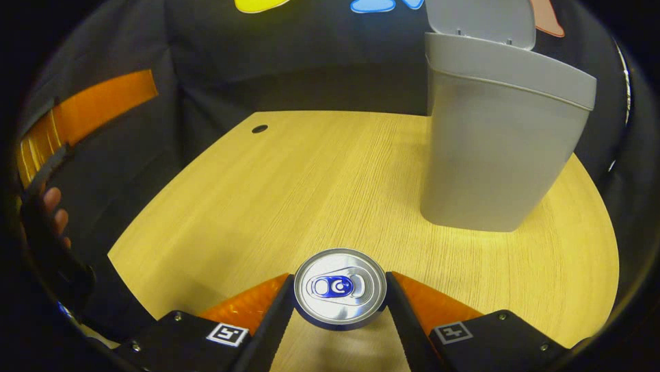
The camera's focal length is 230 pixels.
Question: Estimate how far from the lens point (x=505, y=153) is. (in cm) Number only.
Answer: 15.6

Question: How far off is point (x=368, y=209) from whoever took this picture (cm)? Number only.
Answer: 31.6

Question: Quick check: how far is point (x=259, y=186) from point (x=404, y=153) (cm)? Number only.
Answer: 29.1

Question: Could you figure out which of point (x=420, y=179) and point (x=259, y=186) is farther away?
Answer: point (x=259, y=186)

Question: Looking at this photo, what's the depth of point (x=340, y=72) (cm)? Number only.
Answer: 52.9

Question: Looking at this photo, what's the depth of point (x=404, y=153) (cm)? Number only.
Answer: 40.4

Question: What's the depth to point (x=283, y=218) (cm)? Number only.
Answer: 33.0

